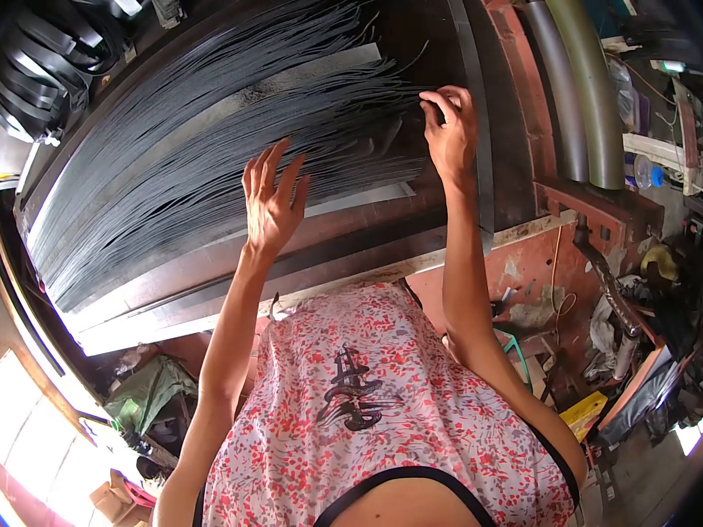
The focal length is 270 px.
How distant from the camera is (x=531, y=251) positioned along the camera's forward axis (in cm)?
136.6

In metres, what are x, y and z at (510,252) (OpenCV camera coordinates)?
(0.916, -0.063, 1.368)

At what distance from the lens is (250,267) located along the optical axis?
363mm

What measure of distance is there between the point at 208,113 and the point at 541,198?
615 millimetres

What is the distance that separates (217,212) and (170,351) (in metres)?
1.928

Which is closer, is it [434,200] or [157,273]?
[434,200]

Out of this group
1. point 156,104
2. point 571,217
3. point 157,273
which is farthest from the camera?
point 157,273

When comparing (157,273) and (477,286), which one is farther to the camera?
(157,273)

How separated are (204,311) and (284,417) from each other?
459 mm

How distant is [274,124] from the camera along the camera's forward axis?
14.03 inches

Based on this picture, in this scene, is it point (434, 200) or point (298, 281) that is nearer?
point (434, 200)

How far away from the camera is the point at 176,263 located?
0.502 meters

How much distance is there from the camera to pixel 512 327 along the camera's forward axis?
1631mm

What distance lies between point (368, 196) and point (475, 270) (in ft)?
0.669

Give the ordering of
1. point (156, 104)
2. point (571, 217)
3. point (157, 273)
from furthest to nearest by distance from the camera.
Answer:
point (157, 273)
point (571, 217)
point (156, 104)

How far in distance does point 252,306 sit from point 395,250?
0.266 m

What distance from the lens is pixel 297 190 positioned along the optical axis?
372 millimetres

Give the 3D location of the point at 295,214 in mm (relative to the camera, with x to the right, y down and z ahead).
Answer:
(-78, -69, 369)

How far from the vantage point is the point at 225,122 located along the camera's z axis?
1.142 ft

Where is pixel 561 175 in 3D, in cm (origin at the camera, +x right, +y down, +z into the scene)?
(37.9, -15.7, 35.8)

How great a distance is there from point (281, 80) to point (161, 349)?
213.5 cm

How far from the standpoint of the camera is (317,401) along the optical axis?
0.237 metres

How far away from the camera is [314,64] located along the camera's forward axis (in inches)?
12.37
